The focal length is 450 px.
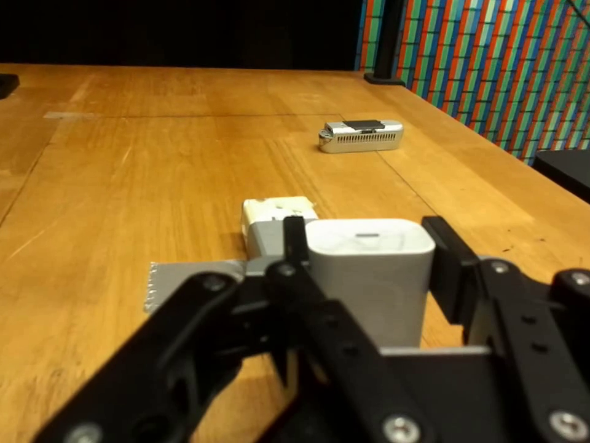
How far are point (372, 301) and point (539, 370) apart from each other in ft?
0.261

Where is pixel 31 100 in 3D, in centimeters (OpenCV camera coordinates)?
(-29.7, -13.6, 51.0)

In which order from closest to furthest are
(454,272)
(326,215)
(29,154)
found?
1. (454,272)
2. (326,215)
3. (29,154)

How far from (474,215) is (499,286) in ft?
0.842

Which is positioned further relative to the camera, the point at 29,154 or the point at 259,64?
the point at 259,64

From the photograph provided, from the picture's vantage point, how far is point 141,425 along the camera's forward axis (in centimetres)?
7.8

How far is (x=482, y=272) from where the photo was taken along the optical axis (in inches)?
4.84

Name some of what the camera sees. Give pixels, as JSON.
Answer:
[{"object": "socket block", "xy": [277, 208]}]

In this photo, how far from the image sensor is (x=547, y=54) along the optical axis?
992 mm

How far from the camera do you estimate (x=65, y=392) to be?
0.628 ft

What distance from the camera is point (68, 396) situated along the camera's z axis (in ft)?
0.623

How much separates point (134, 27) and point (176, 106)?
0.213 meters

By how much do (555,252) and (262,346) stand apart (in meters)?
0.271

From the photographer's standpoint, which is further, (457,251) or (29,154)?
(29,154)

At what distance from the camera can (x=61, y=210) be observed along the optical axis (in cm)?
31.6

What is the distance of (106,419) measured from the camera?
7.6cm

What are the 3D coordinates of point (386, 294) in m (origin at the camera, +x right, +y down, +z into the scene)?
(0.031, 0.025, 0.154)

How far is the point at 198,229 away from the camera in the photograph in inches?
12.09
